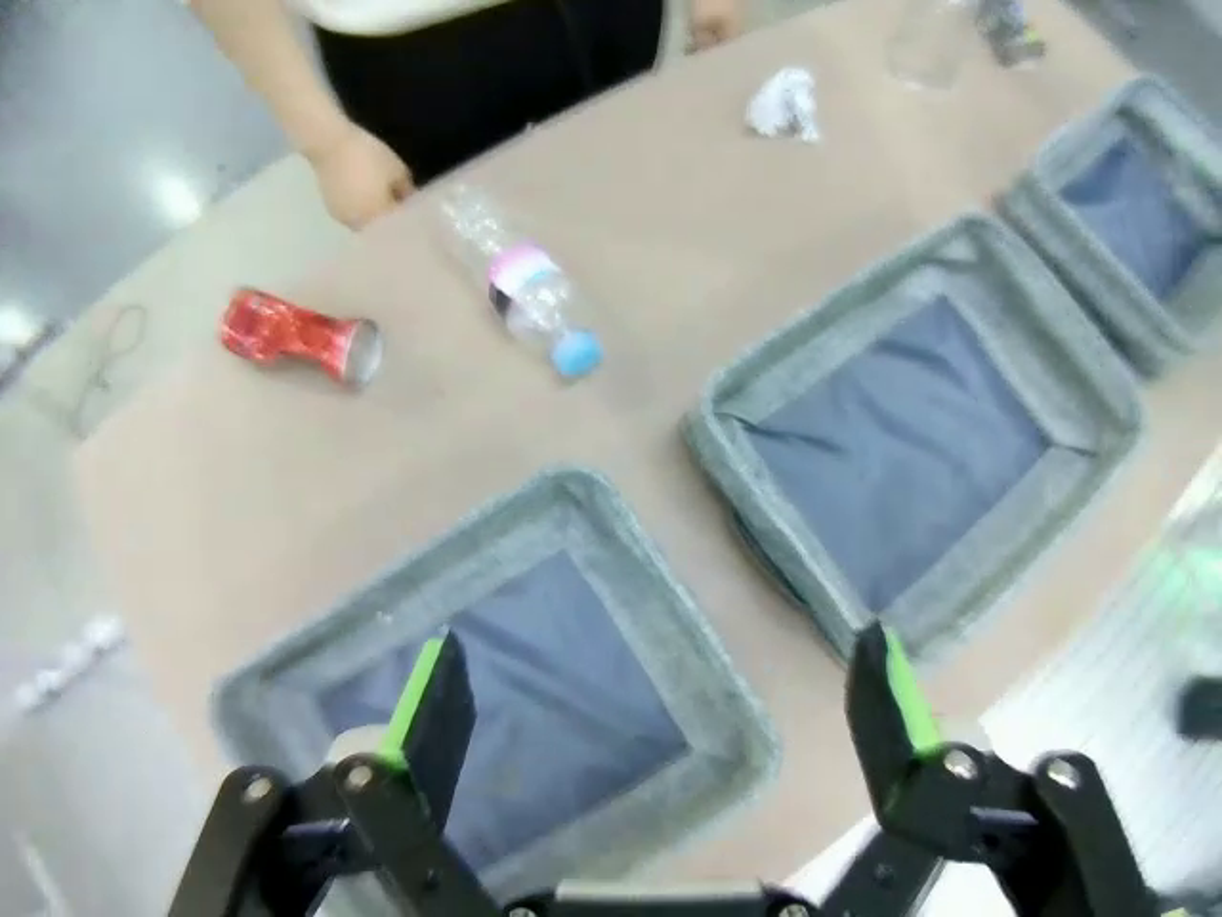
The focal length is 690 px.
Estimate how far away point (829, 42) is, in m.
0.573
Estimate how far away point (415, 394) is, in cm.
48.7
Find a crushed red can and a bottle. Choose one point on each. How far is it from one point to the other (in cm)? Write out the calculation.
Crushed red can: at (264, 329), depth ~ 45.7 cm
Bottle: at (531, 295), depth ~ 45.2 cm
Offset in the image plane ~ 20.2 cm
Depth offset = 45.7 - 45.2 = 0.5 cm
Total distance = sqrt(offset in the image plane**2 + depth offset**2) = sqrt(20.2**2 + 0.5**2) = 20.2 cm
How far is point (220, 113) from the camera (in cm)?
138.4
